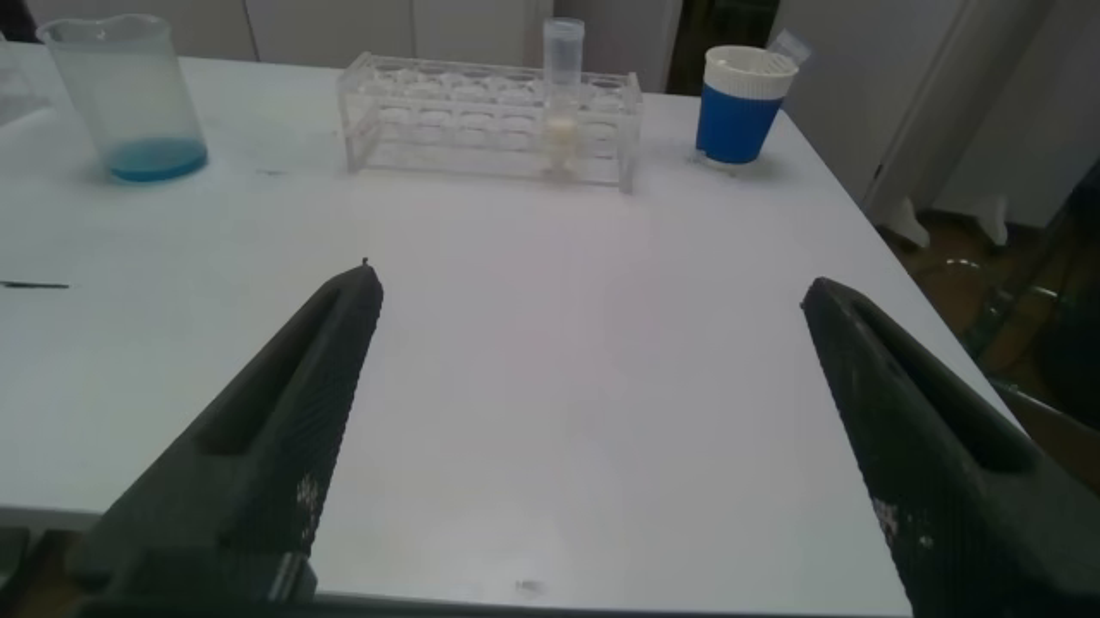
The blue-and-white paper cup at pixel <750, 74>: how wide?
Approximately 6.2 centimeters

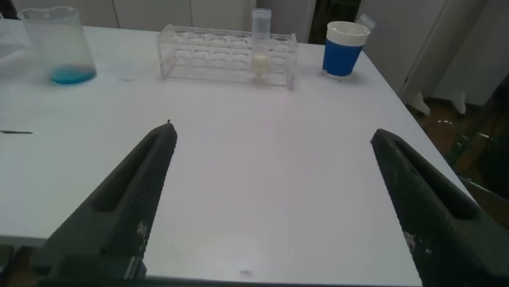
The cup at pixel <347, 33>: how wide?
Approximately 6.2 centimeters

